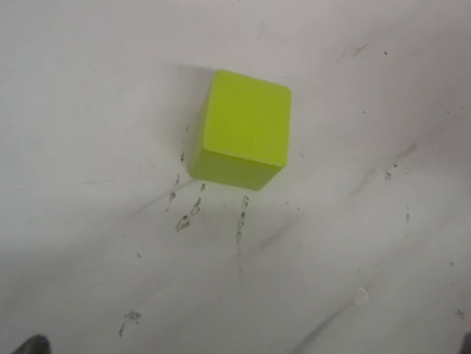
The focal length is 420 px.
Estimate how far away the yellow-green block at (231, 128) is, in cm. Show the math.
Real size ≈ 3.2 cm
Edges: (198, 121), (287, 142)
Apparent size = sqrt((287 - 198)^2 + (142 - 121)^2) = 91 px
Depth = focal length * real size / apparent size = 420 * 3.2 / 91 = 14.8 cm
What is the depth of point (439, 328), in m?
0.172
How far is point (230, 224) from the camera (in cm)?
16.3
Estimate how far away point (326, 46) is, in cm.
20.9
